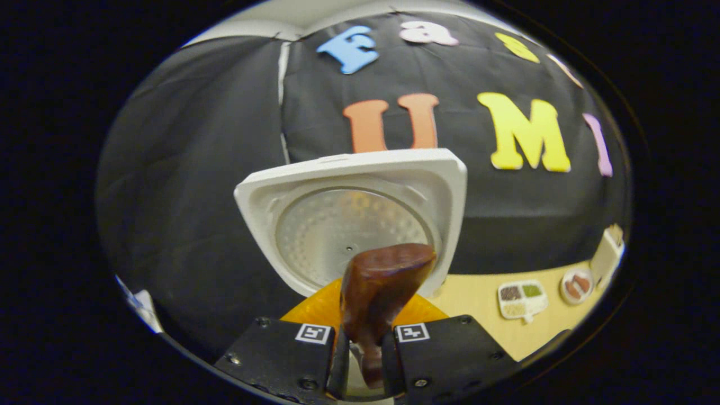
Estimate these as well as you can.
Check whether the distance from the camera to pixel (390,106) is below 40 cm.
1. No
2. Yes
1.
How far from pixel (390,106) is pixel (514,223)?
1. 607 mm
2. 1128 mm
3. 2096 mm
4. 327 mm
1.
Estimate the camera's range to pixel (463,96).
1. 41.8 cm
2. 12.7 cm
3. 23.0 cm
1.
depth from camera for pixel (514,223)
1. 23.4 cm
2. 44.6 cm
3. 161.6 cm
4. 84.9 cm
2.
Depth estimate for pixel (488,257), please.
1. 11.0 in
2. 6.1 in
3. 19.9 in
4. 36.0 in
3.
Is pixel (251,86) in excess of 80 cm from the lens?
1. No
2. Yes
1.
